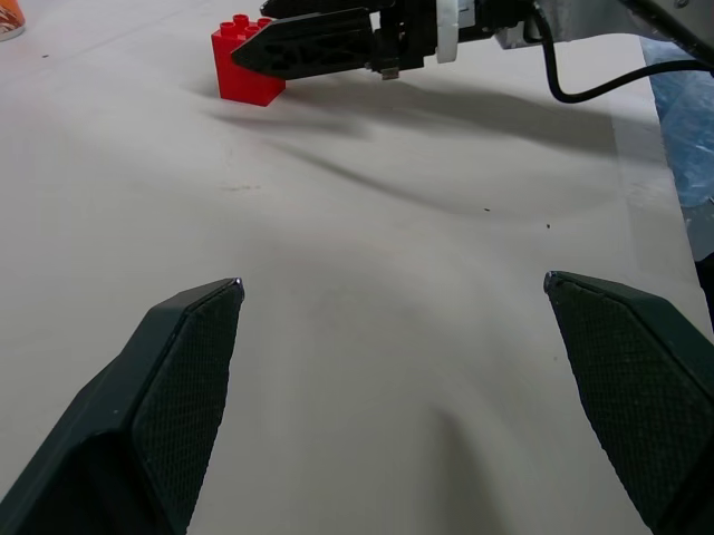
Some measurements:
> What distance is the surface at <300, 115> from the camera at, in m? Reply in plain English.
It's roughly 0.248 m from the lens.
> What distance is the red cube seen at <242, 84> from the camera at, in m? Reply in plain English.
It's roughly 0.247 m from the lens.
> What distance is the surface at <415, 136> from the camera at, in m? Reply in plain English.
It's roughly 0.243 m from the lens.
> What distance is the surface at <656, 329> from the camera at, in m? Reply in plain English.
It's roughly 0.068 m from the lens.
